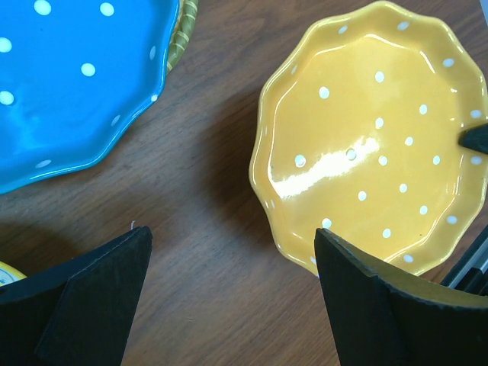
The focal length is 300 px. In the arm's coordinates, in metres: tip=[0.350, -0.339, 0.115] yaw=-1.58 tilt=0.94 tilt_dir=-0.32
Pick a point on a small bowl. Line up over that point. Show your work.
Small bowl: pixel (367, 110)
Going straight down, the gripper lands at: (189, 220)
Offset right in the picture: about 0.108 m
Offset up in the picture: about 0.081 m
Picture right, in the arm's axes = (cos(yaw), sin(yaw)) = (cos(-1.58), sin(-1.58)) = (-0.009, -1.000)
Picture up, in the arm's axes = (-sin(yaw), cos(yaw)) = (1.000, -0.009)
Move = offset right * picture right + offset up * picture up = 0.108 * (-0.009, -1.000) + 0.081 * (1.000, -0.009) = (0.080, -0.109) m
Goal = tip + move = (0.350, -0.339) + (0.080, -0.109) = (0.430, -0.448) m
Length of the move = sqrt(0.080^2 + (-0.109)^2) = 0.135 m
Lined up before moving (within 0.02 m)? 0.135 >= 0.02, so no
